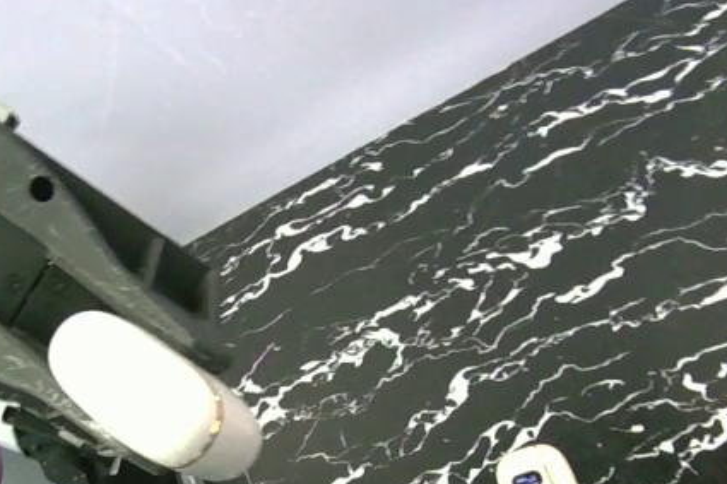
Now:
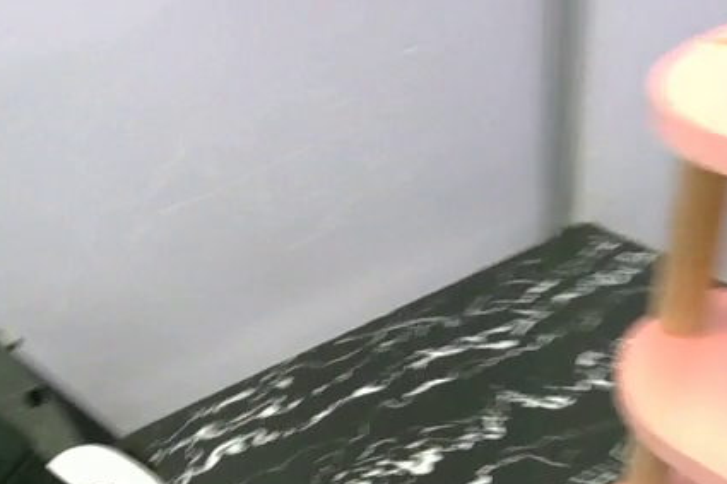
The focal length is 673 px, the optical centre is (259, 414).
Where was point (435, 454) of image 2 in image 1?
[558, 242]
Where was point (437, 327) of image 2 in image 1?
[569, 80]
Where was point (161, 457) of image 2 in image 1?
[238, 260]
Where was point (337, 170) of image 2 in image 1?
out of view
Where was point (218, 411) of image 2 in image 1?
[301, 203]
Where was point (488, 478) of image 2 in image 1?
[622, 269]
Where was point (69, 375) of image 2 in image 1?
[132, 172]
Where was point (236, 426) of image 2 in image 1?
[322, 220]
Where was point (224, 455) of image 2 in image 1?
[308, 254]
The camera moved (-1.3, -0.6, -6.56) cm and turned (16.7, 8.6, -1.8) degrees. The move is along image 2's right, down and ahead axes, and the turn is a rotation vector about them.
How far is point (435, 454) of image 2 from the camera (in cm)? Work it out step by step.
In image 1: (558, 242)
Lens distortion: small
Corrected for the turn = (558, 242) rotated by (-16.7, -8.6, 1.8) degrees = (439, 453)
Parallax in x = 439 - 435 = 4 px, too small to triangulate
Depth ≈ 65.2 cm
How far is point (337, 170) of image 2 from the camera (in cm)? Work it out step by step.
In image 1: out of view, so can't triangulate
Depth ≈ 75.8 cm
